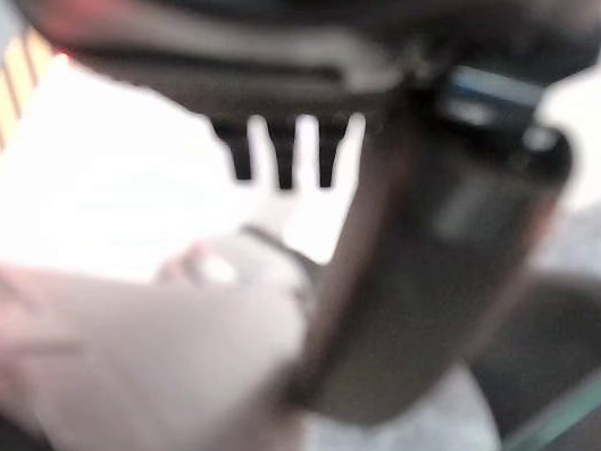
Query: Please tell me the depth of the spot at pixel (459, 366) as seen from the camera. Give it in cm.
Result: Around 7.5 cm.
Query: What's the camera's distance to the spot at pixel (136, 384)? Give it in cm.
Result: 9.2 cm or so.
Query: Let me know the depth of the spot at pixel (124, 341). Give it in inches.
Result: It's roughly 3.9 in from the lens.
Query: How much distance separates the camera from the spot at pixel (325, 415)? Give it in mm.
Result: Maybe 105 mm.
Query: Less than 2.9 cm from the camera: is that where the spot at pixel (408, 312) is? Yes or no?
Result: No.
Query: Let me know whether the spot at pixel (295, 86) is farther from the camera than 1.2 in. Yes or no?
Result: Yes.
